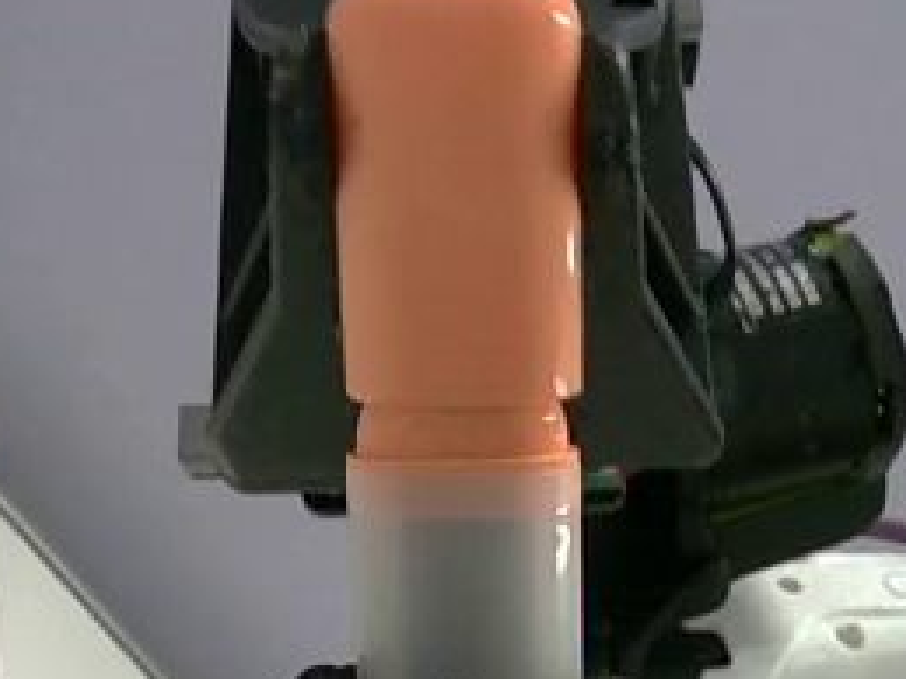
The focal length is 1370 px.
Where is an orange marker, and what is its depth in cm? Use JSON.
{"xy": [456, 57], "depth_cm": 12.5}
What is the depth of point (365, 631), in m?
0.143
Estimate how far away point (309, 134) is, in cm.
13.1
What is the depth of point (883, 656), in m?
0.352
